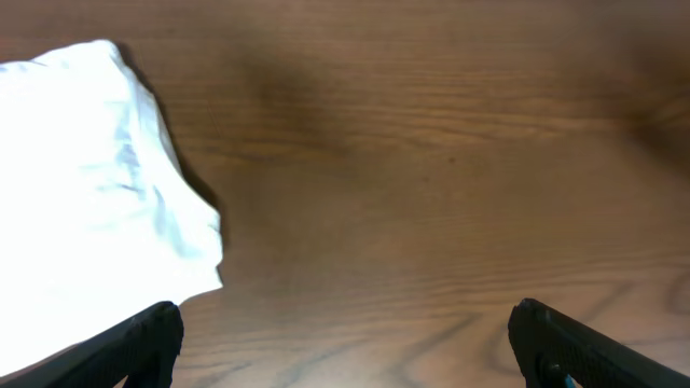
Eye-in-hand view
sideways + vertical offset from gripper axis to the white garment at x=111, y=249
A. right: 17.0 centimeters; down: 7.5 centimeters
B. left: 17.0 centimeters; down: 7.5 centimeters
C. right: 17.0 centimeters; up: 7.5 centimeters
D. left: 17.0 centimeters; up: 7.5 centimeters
B
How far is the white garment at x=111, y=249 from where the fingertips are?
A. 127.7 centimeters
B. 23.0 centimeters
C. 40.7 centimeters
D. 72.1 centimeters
B
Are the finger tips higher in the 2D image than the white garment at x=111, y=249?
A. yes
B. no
B
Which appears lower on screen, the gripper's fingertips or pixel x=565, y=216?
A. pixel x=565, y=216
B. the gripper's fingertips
B
